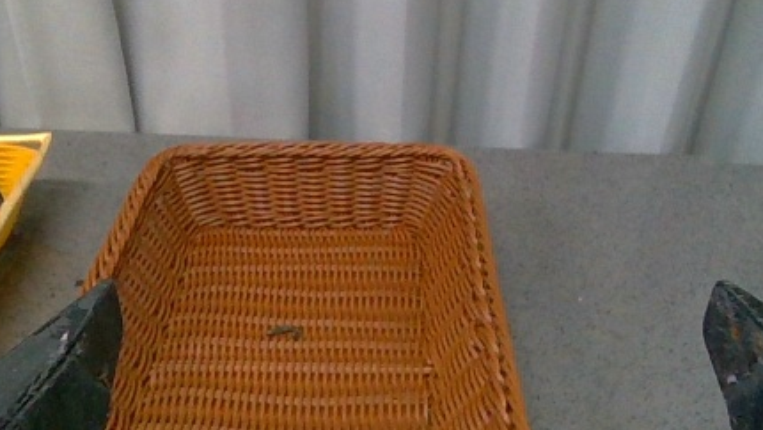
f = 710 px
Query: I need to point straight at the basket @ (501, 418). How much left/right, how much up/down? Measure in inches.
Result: Depth aside, aligning with the basket @ (501, 418) needs a move of 2.7 inches right and 8.4 inches down.
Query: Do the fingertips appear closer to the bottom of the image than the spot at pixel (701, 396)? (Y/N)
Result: N.
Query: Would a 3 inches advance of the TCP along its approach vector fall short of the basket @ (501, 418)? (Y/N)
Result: Y
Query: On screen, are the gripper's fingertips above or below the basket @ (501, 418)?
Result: The gripper's fingertips appear above the basket @ (501, 418) in the frame.
